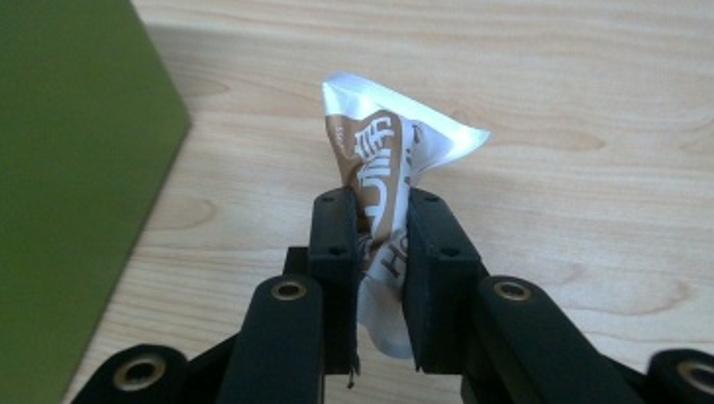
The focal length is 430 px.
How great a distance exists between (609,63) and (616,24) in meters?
0.029

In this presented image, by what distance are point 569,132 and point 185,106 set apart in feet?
0.527

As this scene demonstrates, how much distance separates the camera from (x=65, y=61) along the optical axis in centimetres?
11.1

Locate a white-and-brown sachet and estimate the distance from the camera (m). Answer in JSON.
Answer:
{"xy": [387, 181], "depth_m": 0.100}

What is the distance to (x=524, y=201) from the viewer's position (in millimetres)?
164

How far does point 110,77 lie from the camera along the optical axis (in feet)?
0.425

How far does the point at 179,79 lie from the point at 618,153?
195 mm

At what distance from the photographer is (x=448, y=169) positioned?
0.172 metres

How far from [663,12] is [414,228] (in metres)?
0.209

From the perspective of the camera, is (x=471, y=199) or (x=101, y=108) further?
(x=471, y=199)

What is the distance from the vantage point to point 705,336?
0.139 meters

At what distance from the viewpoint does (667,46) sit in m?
0.204

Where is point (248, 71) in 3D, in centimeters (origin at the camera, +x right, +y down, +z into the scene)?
(-5.2, -6.3, 20.2)

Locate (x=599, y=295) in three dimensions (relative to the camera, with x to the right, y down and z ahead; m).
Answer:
(0.081, 0.031, 0.146)

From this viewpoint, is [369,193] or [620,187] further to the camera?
[620,187]

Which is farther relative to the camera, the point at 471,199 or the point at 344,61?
the point at 344,61

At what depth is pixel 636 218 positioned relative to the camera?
16.0cm

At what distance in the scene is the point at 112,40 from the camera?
5.04 inches
